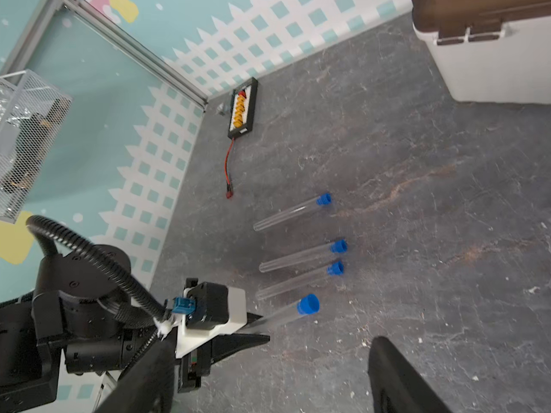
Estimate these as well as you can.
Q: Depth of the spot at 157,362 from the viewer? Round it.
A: 4 inches
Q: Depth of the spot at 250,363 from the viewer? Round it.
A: 18 inches
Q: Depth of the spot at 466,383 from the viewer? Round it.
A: 11 inches
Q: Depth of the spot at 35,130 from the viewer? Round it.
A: 21 inches
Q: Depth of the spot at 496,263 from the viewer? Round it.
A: 12 inches
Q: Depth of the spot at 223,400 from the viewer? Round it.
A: 18 inches
